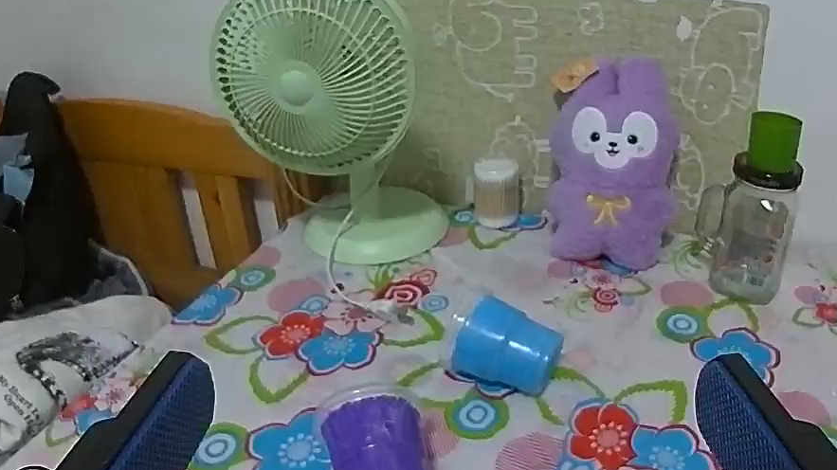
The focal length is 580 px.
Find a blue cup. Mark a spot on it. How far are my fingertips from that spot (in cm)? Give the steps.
Where the fingertips would meet: at (458, 353), depth ≈ 12.9 cm
Blue cup: at (497, 345), depth ≈ 42.8 cm
Ahead = object depth - fingertip depth = 42.8 - 12.9 = 29.9 cm
Right of the fingertips ≈ 3.2 cm
Down from the fingertips ≈ 7.9 cm
Straight-line distance = √(ahead² + right² + down²) = √(29.9² + 3.2² + 7.9²) = 31.1 cm
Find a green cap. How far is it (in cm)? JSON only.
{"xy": [776, 131], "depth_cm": 47.3}
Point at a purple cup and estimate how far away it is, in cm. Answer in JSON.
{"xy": [371, 426], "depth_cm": 33.5}
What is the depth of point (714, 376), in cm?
10.1
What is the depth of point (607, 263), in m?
0.62
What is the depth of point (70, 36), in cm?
89.3
